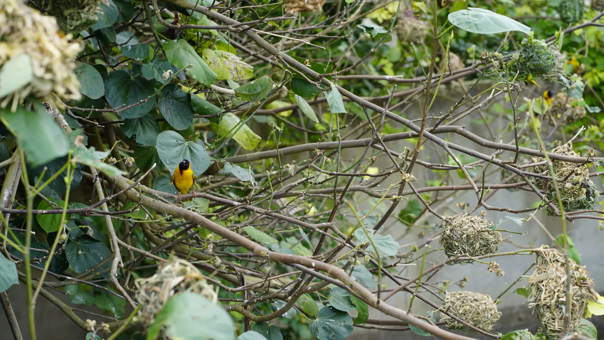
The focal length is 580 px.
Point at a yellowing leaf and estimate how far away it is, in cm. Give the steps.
Position in the image: (227, 65)
Opposite edges: (202, 53), (251, 76)
Size in pixels = √((251 − 202)² + (76 − 53)²) = 54 px
True size ≈ 17.0 cm
Distance from the camera = focal length × true size / size in pixels = 580 × 17.0 / 54 = 182.6 cm
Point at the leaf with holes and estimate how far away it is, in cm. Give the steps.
Position in the image: (181, 152)
Opposite edges: (157, 141), (209, 164)
Size in pixels = √((209 − 157)² + (164 − 141)²) = 57 px
True size ≈ 16.2 cm
Distance from the camera = focal length × true size / size in pixels = 580 × 16.2 / 57 = 164.8 cm
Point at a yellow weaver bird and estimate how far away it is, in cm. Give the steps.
Position in the image: (183, 179)
Opposite edges: (182, 160), (185, 201)
Size in pixels = √((185 − 182)² + (201 − 160)²) = 41 px
True size ≈ 13.3 cm
Distance from the camera = focal length × true size / size in pixels = 580 × 13.3 / 41 = 188.1 cm
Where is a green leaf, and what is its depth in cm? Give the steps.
Position in the image: (485, 22)
Opposite edges: (448, 16), (530, 28)
Size in pixels = √((530 − 448)² + (28 − 16)²) = 83 px
True size ≈ 18.5 cm
Distance from the camera = focal length × true size / size in pixels = 580 × 18.5 / 83 = 129.3 cm
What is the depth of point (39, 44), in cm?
94.8
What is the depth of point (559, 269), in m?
1.332
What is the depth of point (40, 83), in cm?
94.5
